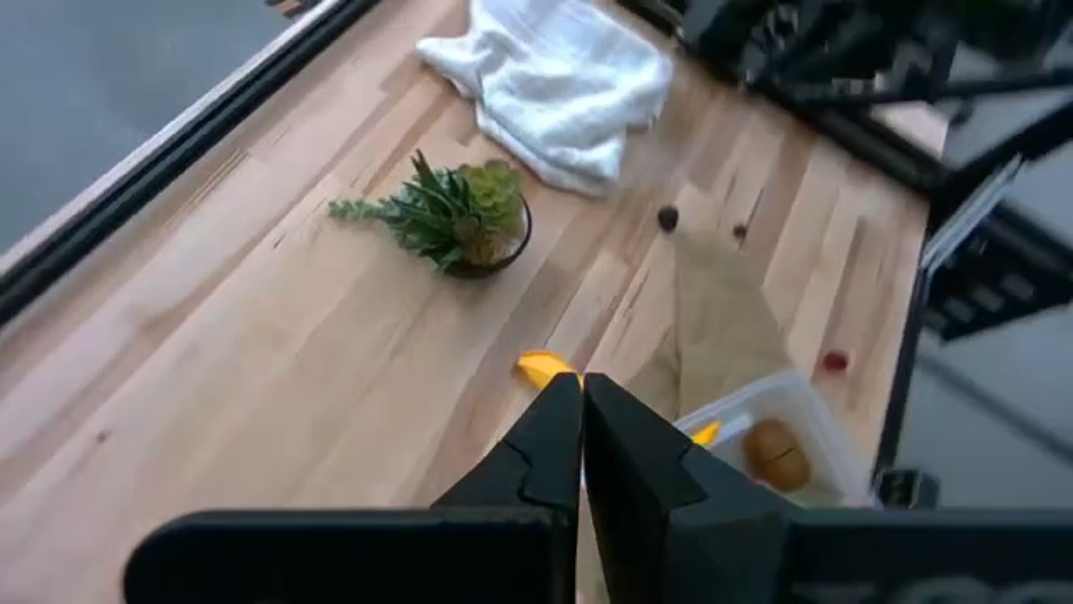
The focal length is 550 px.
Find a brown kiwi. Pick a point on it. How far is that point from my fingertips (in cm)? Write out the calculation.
Where the fingertips would meet: pixel (590, 401), depth ≈ 11.0 cm
Brown kiwi: pixel (777, 460), depth ≈ 48.7 cm
Ahead = object depth − fingertip depth = 48.7 − 11.0 = 37.7 cm
Right of the fingertips ≈ 20.4 cm
Down from the fingertips ≈ 12.0 cm
Total distance = √(ahead² + right² + down²) = √(37.7² + 20.4² + 12.0²) = 44.5 cm
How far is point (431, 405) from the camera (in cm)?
47.1
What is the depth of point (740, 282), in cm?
60.3
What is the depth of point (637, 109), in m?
0.617
